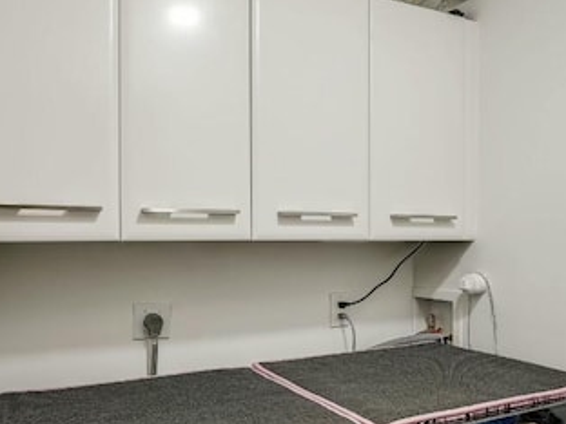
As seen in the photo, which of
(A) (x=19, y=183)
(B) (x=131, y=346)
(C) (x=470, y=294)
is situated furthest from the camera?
(C) (x=470, y=294)

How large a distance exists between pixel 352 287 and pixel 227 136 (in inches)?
32.4

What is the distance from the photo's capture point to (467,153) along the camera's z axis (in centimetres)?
174

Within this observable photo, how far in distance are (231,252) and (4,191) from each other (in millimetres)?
727

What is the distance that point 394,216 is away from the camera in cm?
157

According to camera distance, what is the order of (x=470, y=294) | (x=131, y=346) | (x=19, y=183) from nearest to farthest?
1. (x=19, y=183)
2. (x=131, y=346)
3. (x=470, y=294)

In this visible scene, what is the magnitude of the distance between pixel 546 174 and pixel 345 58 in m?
0.70

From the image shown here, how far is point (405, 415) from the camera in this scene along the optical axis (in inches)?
38.6

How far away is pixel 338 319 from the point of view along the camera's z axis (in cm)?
181

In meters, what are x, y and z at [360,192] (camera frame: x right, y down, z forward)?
(0.23, -0.05, 1.51)

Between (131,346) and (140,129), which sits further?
(131,346)

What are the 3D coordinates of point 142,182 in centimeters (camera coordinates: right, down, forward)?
(-35, -7, 123)

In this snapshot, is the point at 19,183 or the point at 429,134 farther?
the point at 429,134

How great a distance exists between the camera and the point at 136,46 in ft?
4.06

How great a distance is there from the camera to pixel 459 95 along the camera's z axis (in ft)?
5.66

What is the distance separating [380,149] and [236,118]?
0.47m

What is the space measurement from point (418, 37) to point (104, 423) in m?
1.43

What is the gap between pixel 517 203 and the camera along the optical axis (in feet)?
5.26

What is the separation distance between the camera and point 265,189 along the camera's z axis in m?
1.37

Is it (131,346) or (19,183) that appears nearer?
(19,183)

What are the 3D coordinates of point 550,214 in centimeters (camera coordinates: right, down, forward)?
(80, 1, 150)

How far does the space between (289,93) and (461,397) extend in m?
0.90

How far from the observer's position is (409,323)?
77.2 inches
